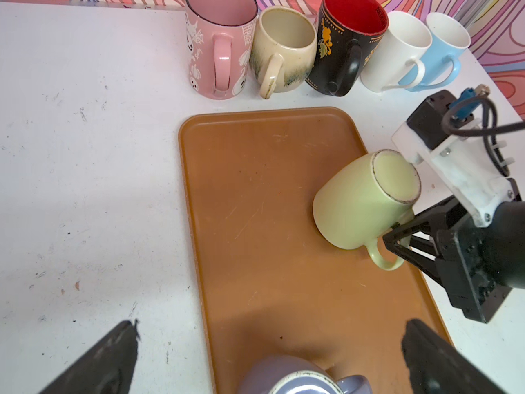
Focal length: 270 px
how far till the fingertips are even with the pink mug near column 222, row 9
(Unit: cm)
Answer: 36.3 centimeters more.
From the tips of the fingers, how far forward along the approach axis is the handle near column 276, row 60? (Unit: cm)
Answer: 32.9 centimeters ahead.
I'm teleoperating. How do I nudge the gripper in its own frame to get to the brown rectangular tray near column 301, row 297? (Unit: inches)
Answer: It's 1.5 inches to the right, 6.3 inches down and 6.3 inches forward.
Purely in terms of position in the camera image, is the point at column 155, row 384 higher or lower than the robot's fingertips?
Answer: The point at column 155, row 384 is lower in the camera image.
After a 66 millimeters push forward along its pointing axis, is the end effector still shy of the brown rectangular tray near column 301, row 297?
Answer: yes
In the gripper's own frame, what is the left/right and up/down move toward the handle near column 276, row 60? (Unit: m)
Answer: Aligning the claw with the handle near column 276, row 60 in the gripper frame takes 0.014 meters to the right and 0.060 meters up.
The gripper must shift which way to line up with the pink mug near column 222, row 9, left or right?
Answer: For the pink mug near column 222, row 9, it's left.
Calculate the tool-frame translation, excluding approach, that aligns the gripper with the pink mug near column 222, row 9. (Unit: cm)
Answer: Aligning the claw with the pink mug near column 222, row 9 in the tool frame takes 5.8 centimeters to the left and 11.7 centimeters up.
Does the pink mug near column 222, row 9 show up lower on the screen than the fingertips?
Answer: No.
